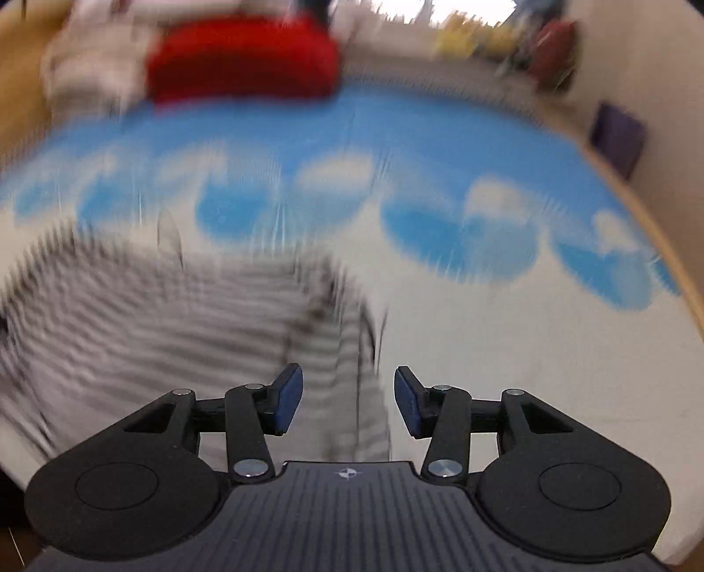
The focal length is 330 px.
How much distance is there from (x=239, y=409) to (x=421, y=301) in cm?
32.5

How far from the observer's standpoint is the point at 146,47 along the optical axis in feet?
2.182

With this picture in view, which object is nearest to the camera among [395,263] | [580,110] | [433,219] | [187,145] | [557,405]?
[557,405]

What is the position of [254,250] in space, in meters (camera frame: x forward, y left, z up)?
(0.423, 0.127, 0.059)

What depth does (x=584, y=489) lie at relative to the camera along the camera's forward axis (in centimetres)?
4.2

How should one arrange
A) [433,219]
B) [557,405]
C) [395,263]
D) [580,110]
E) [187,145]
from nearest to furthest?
[557,405] → [395,263] → [433,219] → [187,145] → [580,110]

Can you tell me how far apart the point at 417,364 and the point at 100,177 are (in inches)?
30.14

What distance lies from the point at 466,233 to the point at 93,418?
0.540m

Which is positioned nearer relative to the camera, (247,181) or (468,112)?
(247,181)

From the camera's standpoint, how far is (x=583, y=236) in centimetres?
51.6

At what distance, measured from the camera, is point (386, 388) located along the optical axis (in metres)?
0.302

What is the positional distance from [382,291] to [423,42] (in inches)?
62.37

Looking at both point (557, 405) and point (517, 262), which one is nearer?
point (557, 405)

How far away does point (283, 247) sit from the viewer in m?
0.430

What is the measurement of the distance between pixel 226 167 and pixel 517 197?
575 millimetres

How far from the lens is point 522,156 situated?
739mm

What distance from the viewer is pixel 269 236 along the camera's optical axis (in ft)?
1.454

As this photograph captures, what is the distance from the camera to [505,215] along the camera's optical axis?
0.527 m

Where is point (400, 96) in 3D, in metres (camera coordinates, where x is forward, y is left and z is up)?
(0.991, -0.176, 0.690)

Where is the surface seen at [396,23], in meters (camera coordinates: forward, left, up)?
(1.349, -0.255, 1.501)

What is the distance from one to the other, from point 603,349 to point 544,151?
717mm

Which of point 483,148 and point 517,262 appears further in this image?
point 483,148

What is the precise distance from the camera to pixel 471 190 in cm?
57.5
